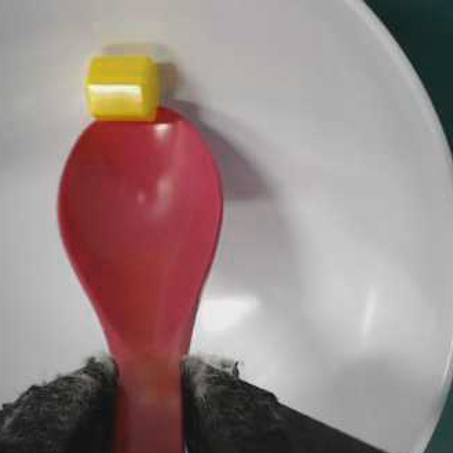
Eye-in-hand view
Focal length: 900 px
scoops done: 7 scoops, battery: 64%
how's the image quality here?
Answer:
it's a bit soft and low-res, with some bright glare spots on the shiny surfaces.
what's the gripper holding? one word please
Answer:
spoon
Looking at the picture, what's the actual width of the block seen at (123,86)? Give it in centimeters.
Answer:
1.7
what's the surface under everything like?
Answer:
it's a smooth, shiny white surface with a curved edge, like a plate or bowl.
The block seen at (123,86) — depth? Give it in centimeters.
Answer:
19.8
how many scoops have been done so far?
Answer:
7 scoops have been done so far.
